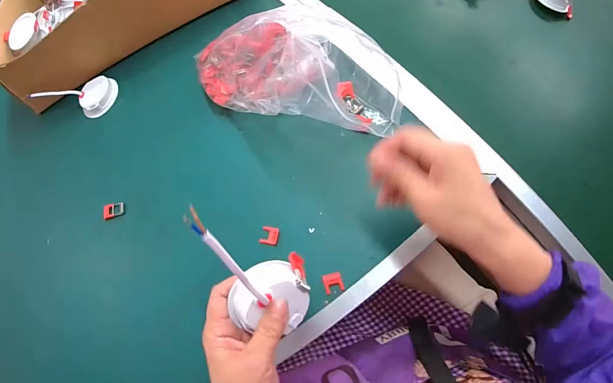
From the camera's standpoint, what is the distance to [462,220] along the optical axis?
0.821 feet

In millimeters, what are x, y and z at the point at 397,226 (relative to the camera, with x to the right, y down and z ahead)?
(96, 38, 386)

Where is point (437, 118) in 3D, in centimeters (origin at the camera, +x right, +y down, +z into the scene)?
(15.4, -8.4, 41.2)

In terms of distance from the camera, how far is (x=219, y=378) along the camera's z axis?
26.6 cm

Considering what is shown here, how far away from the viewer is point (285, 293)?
29.3cm

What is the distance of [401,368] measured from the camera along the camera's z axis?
0.383 meters

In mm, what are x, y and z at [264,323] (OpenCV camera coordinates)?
(-33, 106, 281)

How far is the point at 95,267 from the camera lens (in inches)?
16.64

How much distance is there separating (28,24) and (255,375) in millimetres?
654

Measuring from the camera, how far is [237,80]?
43.9 centimetres

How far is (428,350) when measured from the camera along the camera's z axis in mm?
393

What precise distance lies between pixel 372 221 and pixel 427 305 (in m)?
0.173

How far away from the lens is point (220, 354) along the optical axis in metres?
0.271

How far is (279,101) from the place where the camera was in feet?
1.411
